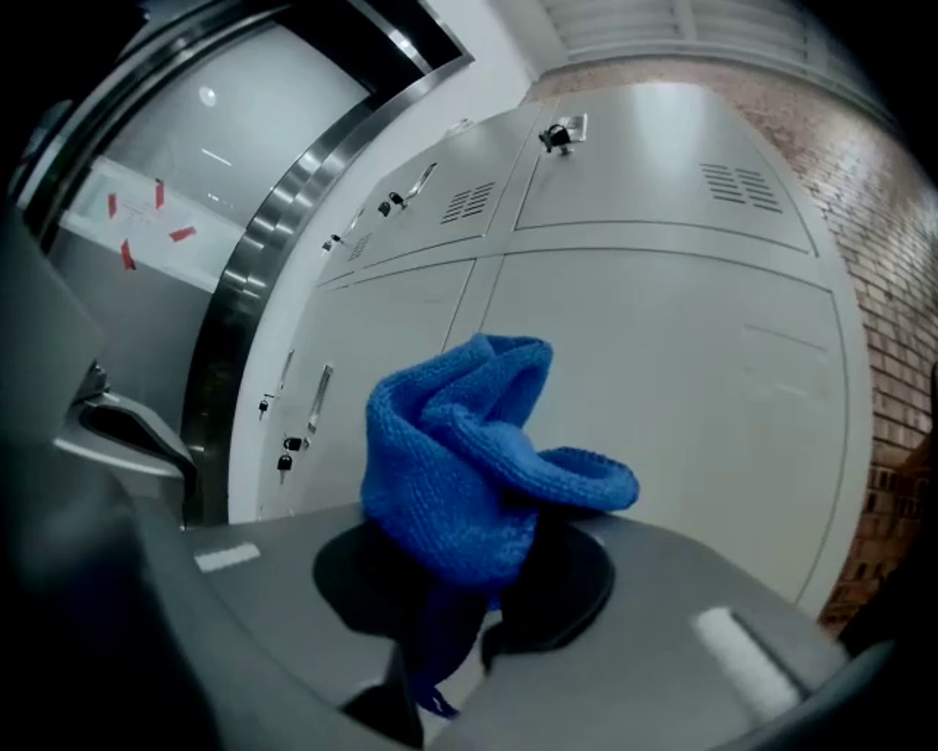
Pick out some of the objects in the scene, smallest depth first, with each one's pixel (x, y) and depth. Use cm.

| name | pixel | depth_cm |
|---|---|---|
| grey metal locker | [367, 332] | 26.9 |
| grey metal locker | [452, 191] | 27.3 |
| grey metal locker | [346, 257] | 44.2 |

